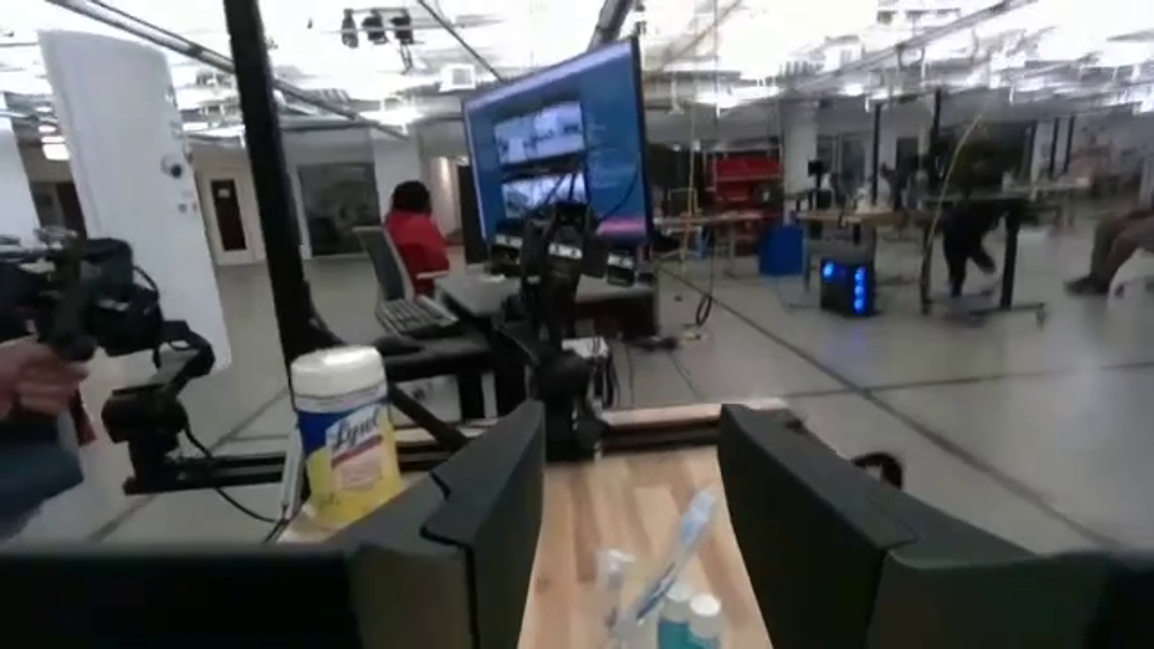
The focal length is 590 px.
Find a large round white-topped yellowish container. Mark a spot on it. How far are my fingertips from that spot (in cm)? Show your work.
Where the fingertips would meet: pixel (634, 426), depth ~ 10.9 cm
Large round white-topped yellowish container: pixel (338, 375), depth ~ 68.8 cm
Forward = object depth - fingertip depth = 68.8 - 10.9 = 57.9 cm
Right of the fingertips ~ -29.2 cm
Down from the fingertips ~ 4.0 cm
Distance = sqrt(forward**2 + right**2 + down**2) = sqrt(57.9**2 + (-29.2)**2 + 4.0**2) = 65.0 cm
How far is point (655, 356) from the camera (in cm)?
425.8
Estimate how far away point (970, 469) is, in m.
2.508
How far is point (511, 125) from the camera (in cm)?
150.8
